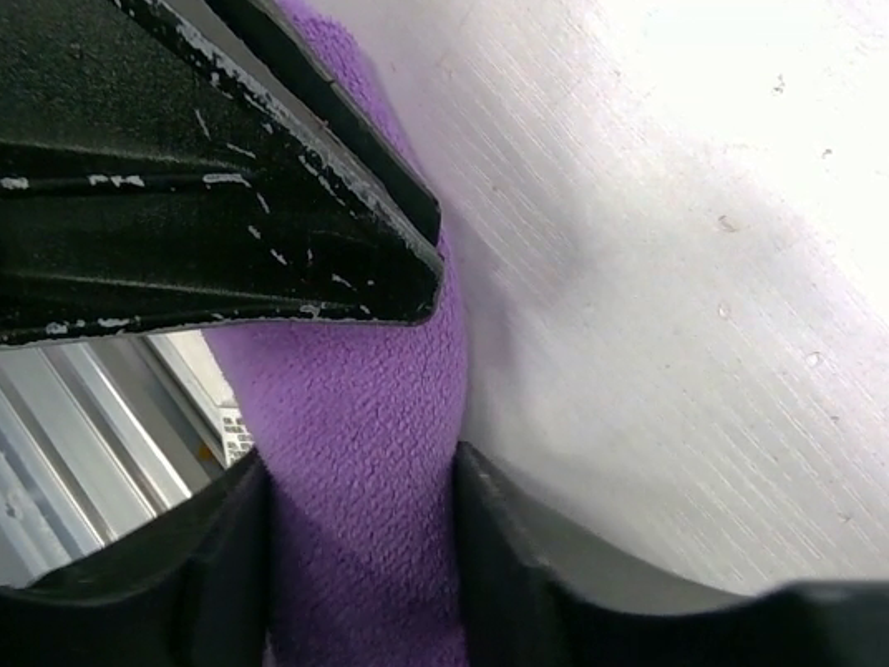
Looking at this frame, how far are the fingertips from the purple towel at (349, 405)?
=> approximately 1.3in
